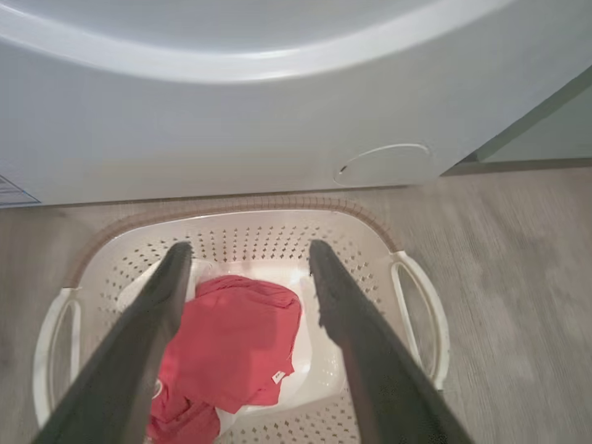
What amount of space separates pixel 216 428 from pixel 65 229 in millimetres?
315

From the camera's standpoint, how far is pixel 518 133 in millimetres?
372

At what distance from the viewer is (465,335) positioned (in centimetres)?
45.1

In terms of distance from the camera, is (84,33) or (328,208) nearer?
(84,33)

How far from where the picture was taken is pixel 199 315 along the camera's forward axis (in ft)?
0.948

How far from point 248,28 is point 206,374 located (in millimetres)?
283

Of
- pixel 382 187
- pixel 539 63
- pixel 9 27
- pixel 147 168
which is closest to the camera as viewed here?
pixel 9 27

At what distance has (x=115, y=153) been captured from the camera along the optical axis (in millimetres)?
272

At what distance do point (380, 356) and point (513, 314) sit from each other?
20.41 inches

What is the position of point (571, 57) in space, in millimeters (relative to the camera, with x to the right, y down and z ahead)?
(211, -126, 242)

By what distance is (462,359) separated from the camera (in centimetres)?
44.0

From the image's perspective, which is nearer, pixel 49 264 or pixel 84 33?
pixel 84 33

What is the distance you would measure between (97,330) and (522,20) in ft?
1.331

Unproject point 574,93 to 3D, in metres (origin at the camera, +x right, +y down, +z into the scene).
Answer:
(0.268, -0.124, 0.308)

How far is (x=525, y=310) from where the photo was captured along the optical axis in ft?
1.595

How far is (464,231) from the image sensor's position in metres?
0.508

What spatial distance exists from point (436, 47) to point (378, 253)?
0.174m

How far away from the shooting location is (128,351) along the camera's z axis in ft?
0.211

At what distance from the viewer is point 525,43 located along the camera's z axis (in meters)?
0.219

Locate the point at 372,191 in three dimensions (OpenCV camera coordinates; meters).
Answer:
(0.117, -0.048, 0.493)

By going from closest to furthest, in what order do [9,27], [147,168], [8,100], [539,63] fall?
[9,27] < [8,100] < [539,63] < [147,168]

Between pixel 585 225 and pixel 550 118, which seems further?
pixel 585 225

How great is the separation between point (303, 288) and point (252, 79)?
0.276 meters
